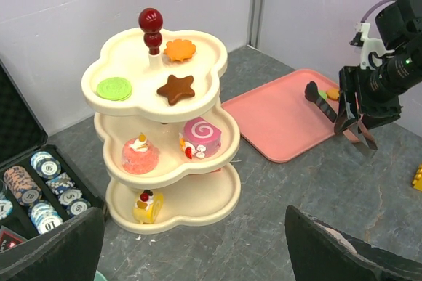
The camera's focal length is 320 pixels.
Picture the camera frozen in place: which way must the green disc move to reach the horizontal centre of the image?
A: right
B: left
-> A
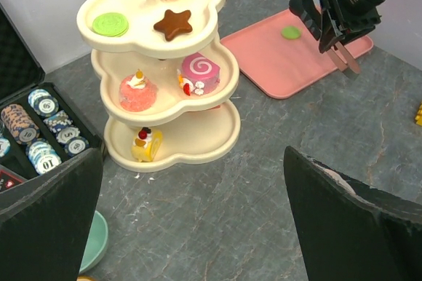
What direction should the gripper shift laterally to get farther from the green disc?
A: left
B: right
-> B
